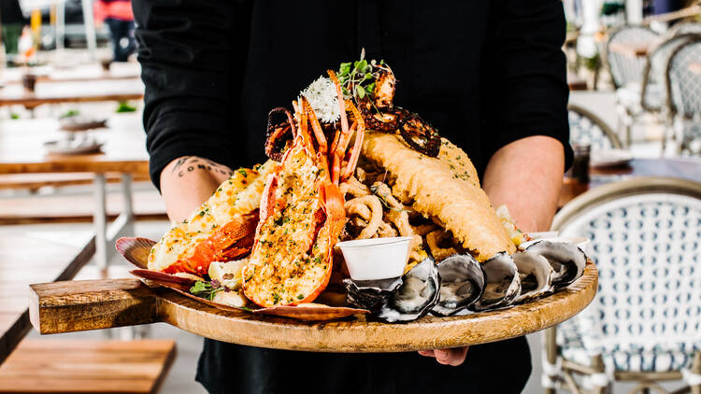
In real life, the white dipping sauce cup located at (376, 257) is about 2.3 inches long.
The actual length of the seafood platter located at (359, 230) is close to 18.4 inches.
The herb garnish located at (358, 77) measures 1.6 inches across.
